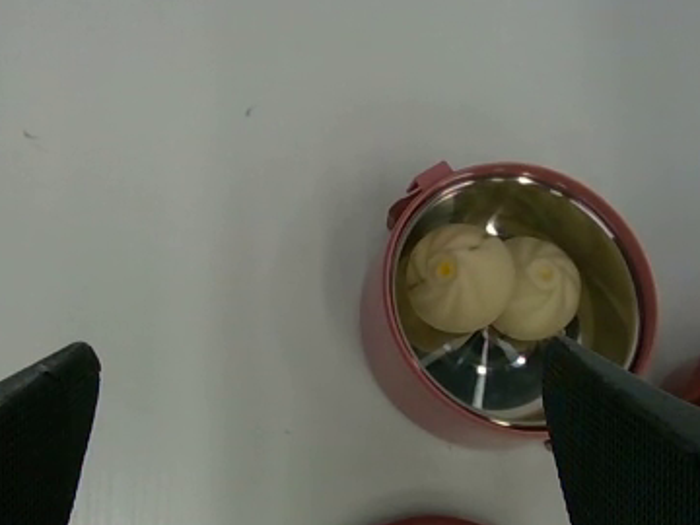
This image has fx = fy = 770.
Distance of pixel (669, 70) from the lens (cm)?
Roughly 53 cm
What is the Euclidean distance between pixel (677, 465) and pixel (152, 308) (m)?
Roughly 0.36 m
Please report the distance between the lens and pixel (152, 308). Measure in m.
Roughly 0.42 m
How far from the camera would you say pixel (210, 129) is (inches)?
Roughly 18 in
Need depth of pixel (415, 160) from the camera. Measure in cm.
Roughly 47 cm
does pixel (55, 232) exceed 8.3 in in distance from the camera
Yes
